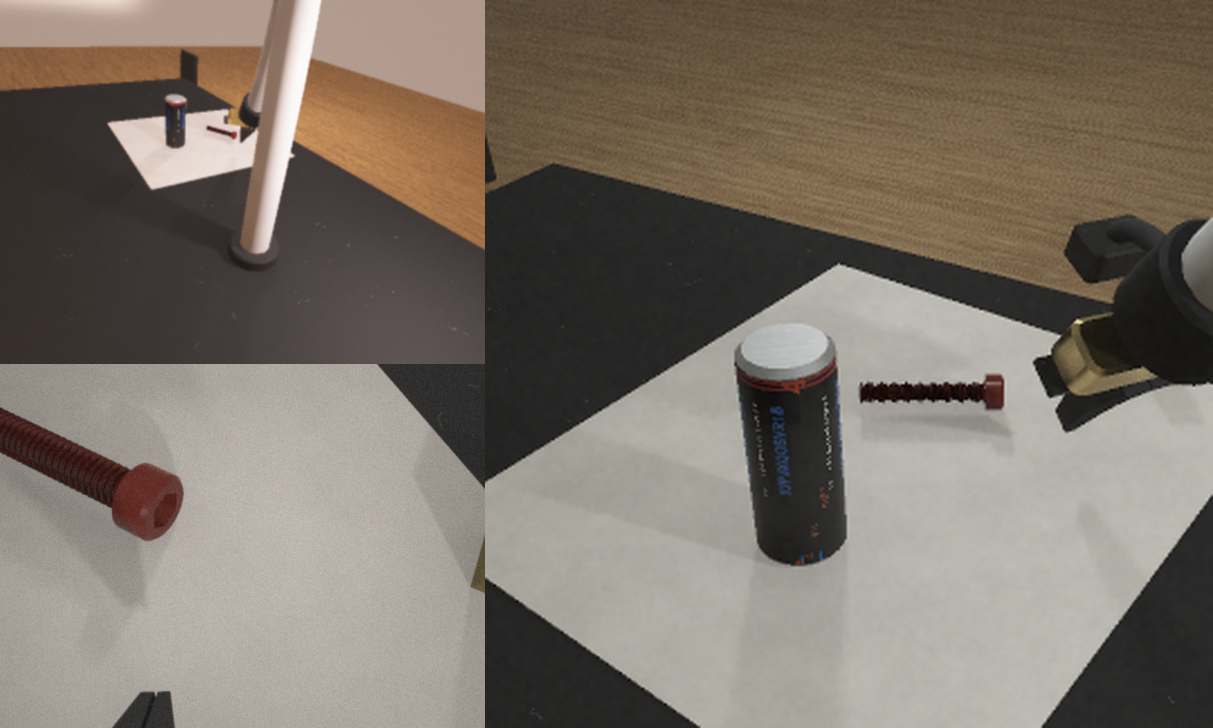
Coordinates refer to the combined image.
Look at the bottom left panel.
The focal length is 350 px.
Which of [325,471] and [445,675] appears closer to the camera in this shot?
[445,675]

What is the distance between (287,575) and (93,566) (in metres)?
0.071

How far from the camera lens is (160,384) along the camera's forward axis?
0.152 meters

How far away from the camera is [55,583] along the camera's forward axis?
12.9 cm

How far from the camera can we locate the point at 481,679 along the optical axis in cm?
10.8

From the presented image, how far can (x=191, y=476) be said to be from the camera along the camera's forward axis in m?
0.137

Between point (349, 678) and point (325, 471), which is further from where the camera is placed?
point (325, 471)

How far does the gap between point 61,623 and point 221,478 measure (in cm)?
7.7

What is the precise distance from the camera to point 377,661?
11.2cm

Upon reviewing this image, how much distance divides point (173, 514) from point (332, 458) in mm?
64

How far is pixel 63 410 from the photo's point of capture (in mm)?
152

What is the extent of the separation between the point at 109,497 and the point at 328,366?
4.18 inches

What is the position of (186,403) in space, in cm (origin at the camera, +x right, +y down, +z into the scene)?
(-2.4, -6.1, 14.8)

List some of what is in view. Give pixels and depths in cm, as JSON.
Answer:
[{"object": "bolt", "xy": [77, 466], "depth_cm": 12.1}]

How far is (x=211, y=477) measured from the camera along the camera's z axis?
5.38 inches

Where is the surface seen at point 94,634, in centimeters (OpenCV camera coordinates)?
(-5.0, 3.0, 12.2)

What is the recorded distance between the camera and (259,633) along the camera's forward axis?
0.117 meters
